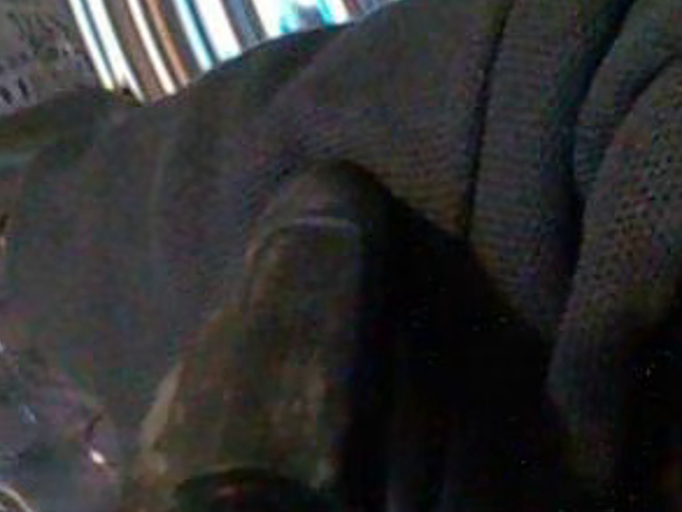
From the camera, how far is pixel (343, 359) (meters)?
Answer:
0.065 m
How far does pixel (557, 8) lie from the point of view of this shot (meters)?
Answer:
0.080 m
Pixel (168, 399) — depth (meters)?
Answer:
0.065 m
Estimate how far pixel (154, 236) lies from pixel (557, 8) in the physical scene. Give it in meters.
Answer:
0.065 m
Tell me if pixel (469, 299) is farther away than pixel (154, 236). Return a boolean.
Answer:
false
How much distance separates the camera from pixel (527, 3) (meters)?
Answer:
0.081 m
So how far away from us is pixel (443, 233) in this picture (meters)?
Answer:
0.086 m
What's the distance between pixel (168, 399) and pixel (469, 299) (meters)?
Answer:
0.033 m
